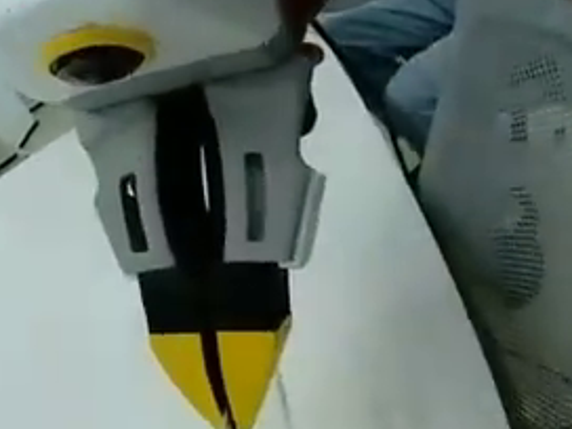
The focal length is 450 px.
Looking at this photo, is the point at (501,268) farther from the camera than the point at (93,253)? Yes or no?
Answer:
no
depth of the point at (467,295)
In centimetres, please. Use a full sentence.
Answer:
The point at (467,295) appears at a camera distance of 27.0 centimeters.
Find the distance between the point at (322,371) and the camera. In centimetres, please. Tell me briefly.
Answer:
The depth of the point at (322,371) is 25.8 centimeters.
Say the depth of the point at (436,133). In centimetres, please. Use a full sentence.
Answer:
From the look of it, the point at (436,133) is 30.2 centimeters from the camera.
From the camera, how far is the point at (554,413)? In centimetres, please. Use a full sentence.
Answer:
Along the camera's viewing axis, the point at (554,413) is 18.1 centimeters out.
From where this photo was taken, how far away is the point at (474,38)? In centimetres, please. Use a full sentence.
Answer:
Seen from the camera, the point at (474,38) lies at a depth of 24.3 centimeters.
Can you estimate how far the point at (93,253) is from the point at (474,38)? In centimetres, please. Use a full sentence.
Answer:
Between the point at (474,38) and the point at (93,253), the distance is 41.2 centimeters.
